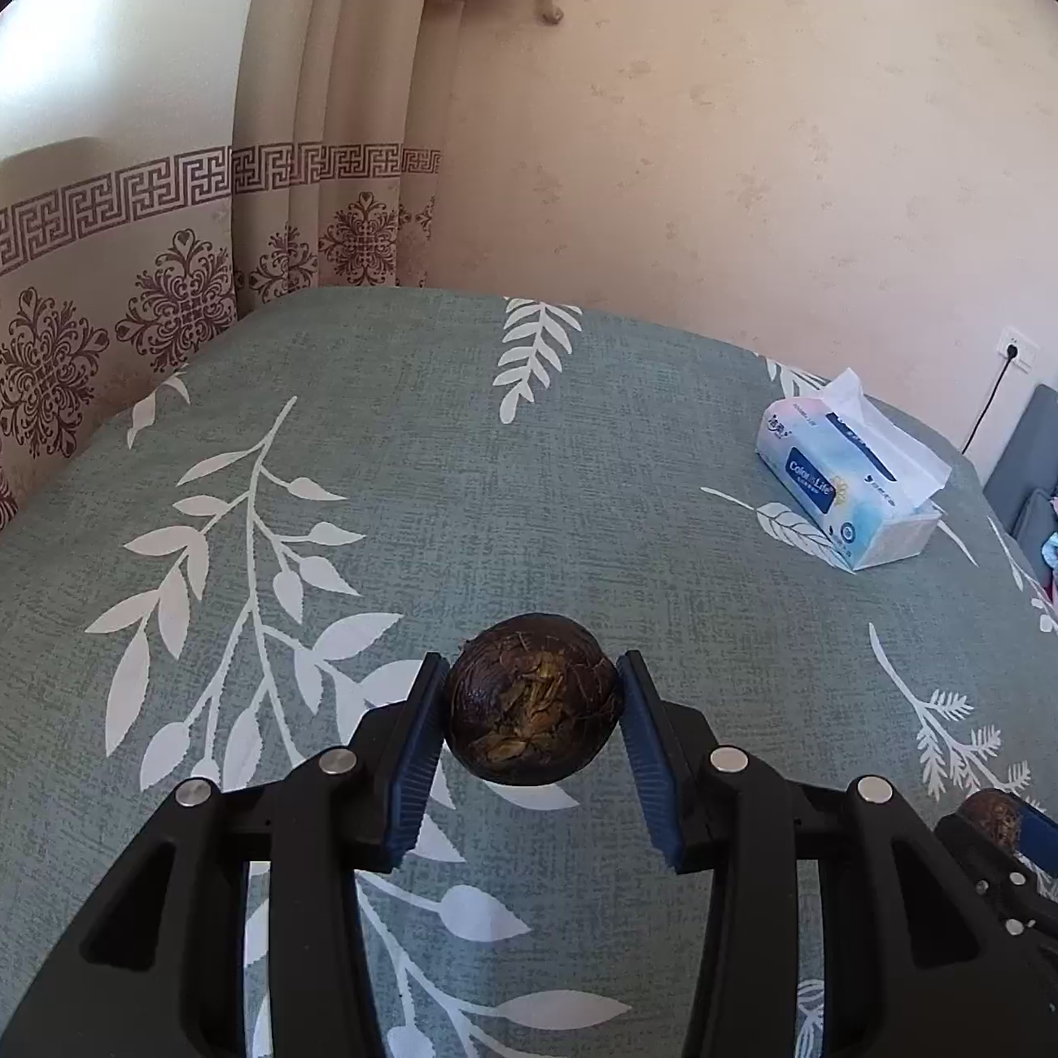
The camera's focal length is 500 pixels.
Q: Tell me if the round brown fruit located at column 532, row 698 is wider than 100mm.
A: no
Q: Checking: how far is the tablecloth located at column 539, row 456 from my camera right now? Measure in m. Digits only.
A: 0.290
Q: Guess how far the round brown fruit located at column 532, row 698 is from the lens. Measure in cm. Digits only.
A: 9.8
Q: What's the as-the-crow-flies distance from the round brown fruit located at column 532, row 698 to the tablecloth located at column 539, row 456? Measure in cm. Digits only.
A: 20.8
